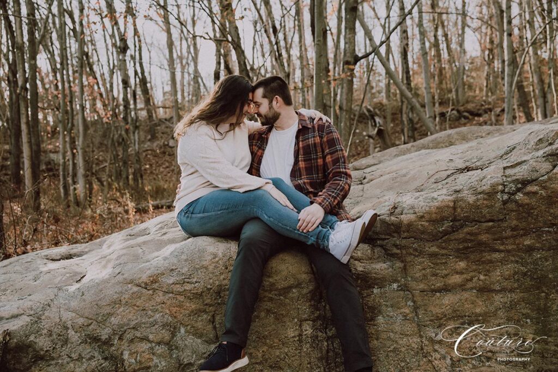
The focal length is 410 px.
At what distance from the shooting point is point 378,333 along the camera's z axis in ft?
8.59

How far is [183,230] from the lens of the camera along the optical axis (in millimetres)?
2977

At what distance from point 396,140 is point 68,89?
1131cm

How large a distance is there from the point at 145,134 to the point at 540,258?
19145 millimetres

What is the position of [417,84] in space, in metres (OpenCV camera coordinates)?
(7.24, -5.32, 21.66)

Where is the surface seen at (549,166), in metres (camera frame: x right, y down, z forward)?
(1.63, -0.12, 2.50)

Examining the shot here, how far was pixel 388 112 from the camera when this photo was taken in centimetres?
1505

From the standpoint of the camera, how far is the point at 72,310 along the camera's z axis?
2385 mm

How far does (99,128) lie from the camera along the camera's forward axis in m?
17.0

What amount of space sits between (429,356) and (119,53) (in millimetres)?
11143

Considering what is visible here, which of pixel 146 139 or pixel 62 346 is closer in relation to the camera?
pixel 62 346

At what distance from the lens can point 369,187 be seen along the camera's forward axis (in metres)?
3.82

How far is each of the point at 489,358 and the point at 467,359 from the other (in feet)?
0.43

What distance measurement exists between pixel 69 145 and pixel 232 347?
7.27 m

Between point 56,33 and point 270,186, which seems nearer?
point 270,186

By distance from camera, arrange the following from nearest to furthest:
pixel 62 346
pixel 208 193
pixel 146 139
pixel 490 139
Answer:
pixel 62 346 < pixel 208 193 < pixel 490 139 < pixel 146 139

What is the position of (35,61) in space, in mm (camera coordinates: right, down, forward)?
(-3926, -2005, 6691)

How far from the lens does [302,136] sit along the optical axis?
312 centimetres

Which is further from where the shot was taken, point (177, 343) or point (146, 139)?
point (146, 139)

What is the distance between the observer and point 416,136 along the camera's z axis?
15.6 m

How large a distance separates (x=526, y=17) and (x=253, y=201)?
30.0ft

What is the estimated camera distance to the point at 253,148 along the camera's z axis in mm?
3291

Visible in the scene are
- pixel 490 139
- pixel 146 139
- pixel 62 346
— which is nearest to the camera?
pixel 62 346
